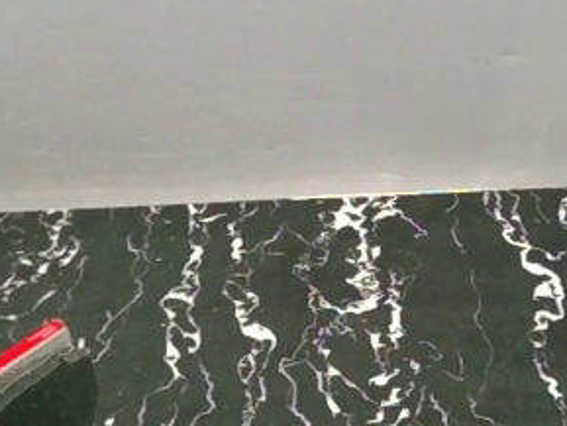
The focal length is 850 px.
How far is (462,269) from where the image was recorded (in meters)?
0.656

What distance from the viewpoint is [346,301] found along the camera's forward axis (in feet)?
2.101

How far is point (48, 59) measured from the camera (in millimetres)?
740

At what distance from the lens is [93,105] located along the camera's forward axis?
0.758 m

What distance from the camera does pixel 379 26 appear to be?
2.296 feet

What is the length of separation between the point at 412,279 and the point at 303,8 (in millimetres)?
235

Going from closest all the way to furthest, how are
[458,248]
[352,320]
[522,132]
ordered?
[352,320], [458,248], [522,132]

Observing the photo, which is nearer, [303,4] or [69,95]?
[303,4]

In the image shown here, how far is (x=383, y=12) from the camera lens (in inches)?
27.28

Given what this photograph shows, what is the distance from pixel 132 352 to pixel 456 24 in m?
0.363

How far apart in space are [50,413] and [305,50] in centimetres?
61.0

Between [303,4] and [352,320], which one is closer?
[352,320]

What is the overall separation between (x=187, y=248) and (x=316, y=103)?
6.53 inches

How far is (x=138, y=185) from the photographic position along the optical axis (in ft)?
2.603

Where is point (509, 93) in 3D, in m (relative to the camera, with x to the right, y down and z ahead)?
(0.194, -0.102, 0.721)

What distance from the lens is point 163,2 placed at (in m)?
0.705

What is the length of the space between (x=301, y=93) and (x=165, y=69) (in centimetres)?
11.5

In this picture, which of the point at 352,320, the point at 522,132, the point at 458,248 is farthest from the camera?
the point at 522,132

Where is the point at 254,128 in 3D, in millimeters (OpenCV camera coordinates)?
(-23, -73, 758)

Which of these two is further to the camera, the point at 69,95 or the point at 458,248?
the point at 69,95

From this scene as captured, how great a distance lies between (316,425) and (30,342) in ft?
0.650

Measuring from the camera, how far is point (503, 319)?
0.605m

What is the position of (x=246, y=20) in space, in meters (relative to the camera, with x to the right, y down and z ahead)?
(-0.028, -0.155, 0.707)
